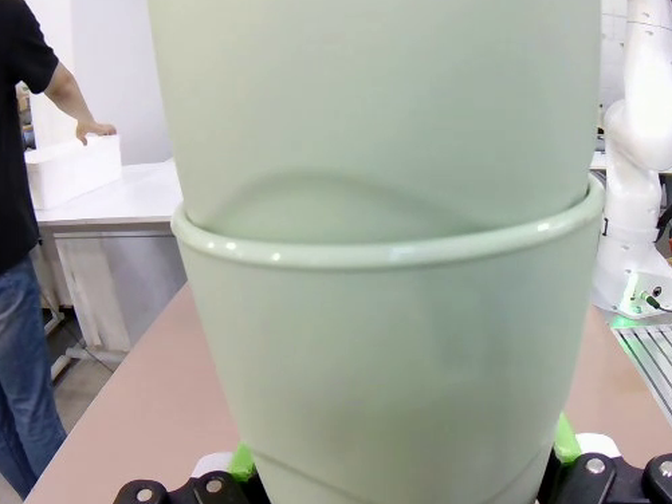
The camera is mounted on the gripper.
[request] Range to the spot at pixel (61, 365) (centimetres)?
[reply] Around 202 centimetres.
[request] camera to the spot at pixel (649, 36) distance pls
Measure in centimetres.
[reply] Around 61 centimetres.
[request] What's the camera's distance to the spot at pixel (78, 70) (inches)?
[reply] Around 64 inches.
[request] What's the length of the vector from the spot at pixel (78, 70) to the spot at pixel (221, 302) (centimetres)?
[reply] Around 198 centimetres.
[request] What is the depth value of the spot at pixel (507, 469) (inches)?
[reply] Around 3 inches.
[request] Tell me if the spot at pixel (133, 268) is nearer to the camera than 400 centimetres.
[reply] Yes.
